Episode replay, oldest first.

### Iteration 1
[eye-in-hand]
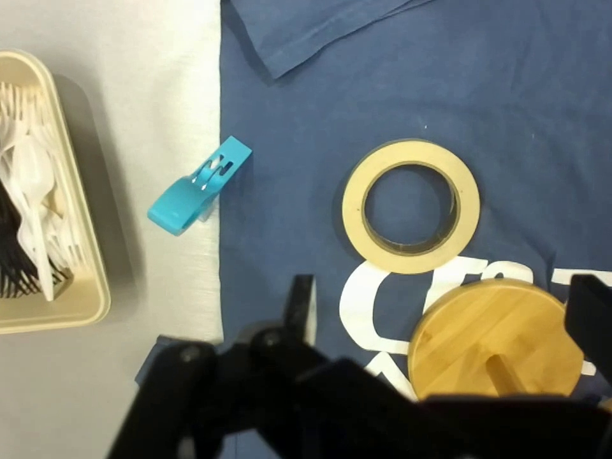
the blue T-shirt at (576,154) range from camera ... 37.5 centimeters.
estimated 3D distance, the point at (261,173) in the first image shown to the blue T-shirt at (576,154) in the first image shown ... 26.7 centimeters.
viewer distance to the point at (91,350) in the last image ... 48.2 centimeters.

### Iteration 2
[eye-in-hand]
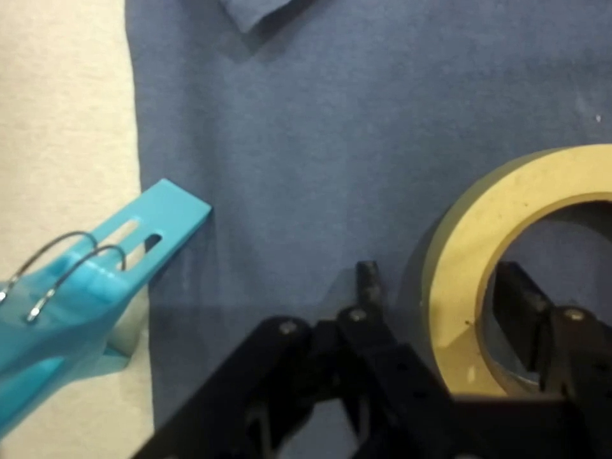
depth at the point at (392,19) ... 16.5 centimeters.
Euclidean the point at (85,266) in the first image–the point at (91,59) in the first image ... 18.1 centimeters.
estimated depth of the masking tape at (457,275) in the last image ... 14.4 centimeters.

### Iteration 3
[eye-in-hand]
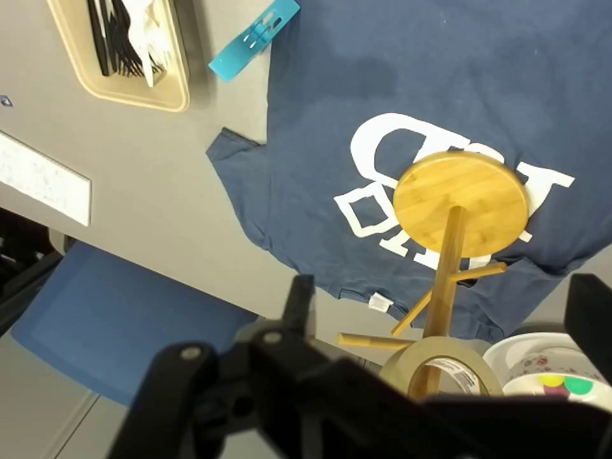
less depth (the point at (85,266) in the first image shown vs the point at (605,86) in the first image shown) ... The point at (605,86) in the first image shown.
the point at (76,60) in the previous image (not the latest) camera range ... 18.5 centimeters.
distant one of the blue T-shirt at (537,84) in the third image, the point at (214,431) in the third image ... The blue T-shirt at (537,84) in the third image.
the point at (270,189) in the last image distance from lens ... 67.4 centimeters.
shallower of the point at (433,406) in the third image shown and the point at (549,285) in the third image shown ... The point at (433,406) in the third image shown.
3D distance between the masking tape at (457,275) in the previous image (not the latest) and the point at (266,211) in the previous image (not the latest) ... 7.7 centimeters.
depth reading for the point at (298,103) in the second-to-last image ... 17.5 centimeters.
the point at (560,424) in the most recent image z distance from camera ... 8.4 centimeters.
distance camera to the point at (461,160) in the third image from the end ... 36.4 centimeters.
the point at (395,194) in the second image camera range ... 17.6 centimeters.
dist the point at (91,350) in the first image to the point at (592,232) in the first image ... 48.7 centimeters.
